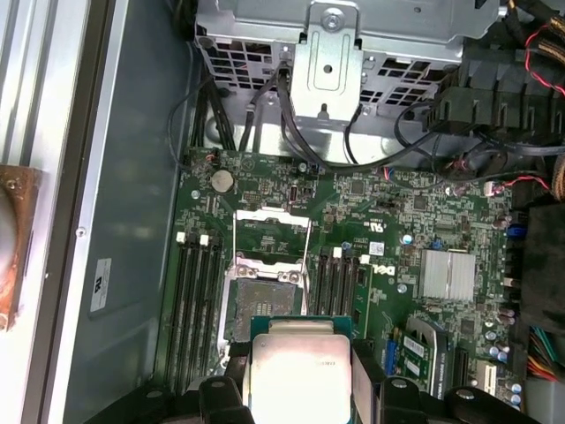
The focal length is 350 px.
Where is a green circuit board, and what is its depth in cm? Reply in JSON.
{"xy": [365, 218], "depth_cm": 31.7}
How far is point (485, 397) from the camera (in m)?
0.102
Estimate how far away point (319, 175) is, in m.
0.321
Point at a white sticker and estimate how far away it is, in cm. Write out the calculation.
Pixel: (102, 267)
Endpoints: (97, 309), (104, 259)
Span in pixels = √((104 − 97)² + (309 − 259)²) = 50 px
True span ≈ 3.0 cm
Depth = focal length × true span / span in pixels = 350 × 3.0 / 50 = 21.0 cm
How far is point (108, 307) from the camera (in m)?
0.215
